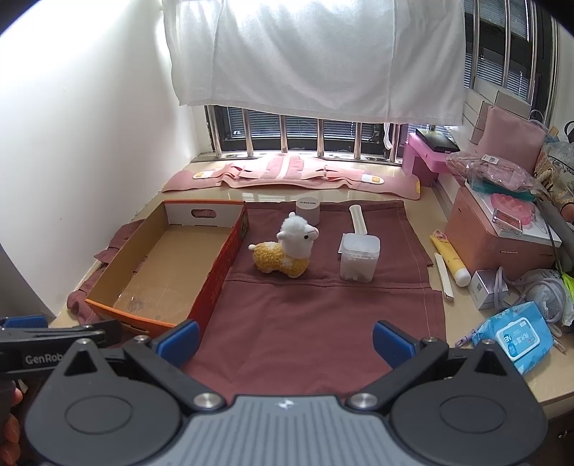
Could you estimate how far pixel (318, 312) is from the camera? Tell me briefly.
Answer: Maybe 436 millimeters.
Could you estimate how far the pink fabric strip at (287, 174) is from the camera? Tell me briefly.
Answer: Maybe 817 millimeters.
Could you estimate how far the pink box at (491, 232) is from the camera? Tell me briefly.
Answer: Maybe 377 millimeters.
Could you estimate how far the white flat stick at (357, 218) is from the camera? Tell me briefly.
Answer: Maybe 611 millimeters.
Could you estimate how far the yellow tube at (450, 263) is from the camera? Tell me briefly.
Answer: Maybe 474 millimeters.
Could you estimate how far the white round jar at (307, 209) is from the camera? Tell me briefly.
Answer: Maybe 584 millimeters.
